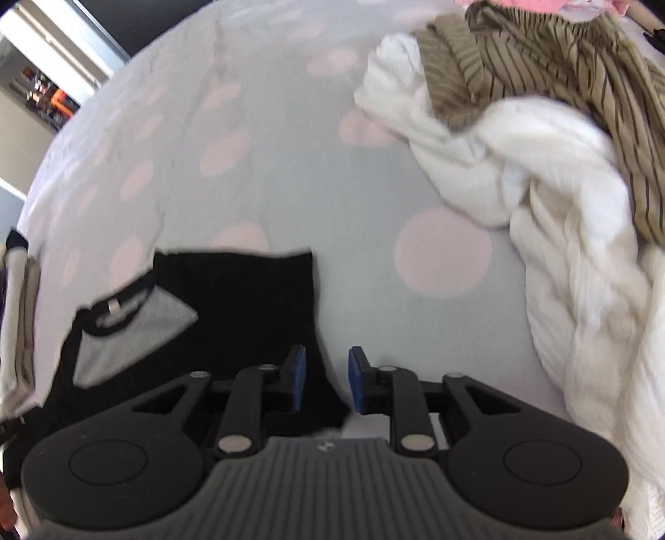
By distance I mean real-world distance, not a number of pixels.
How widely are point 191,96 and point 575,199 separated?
0.565 meters

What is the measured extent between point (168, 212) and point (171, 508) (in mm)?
364

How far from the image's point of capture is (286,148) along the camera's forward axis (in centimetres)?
30.4

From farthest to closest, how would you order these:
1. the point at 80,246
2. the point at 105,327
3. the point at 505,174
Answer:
the point at 80,246
the point at 105,327
the point at 505,174

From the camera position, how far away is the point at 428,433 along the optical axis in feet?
0.200

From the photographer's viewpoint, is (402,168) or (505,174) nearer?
(505,174)

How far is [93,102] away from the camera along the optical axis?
827 millimetres

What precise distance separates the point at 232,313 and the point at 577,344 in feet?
0.809

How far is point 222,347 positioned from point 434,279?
16.9 centimetres

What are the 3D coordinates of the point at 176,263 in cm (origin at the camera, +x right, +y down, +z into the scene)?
(-15.0, -1.7, 28.4)

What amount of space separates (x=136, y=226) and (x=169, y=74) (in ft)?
1.578

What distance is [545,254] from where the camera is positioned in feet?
0.516

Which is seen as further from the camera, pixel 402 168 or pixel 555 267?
pixel 402 168

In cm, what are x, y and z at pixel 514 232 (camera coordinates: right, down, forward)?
(12.5, -3.2, 18.0)

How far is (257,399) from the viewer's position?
7.7cm

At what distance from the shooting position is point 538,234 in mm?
166

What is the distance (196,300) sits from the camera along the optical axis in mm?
261

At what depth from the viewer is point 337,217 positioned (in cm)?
25.4

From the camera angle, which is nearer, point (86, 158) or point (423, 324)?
point (423, 324)

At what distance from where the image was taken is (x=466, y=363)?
0.604ft

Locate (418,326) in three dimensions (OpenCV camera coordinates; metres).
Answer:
(0.062, 0.031, 0.203)

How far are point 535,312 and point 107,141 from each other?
2.660 feet

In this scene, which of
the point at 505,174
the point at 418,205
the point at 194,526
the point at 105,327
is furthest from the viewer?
the point at 105,327
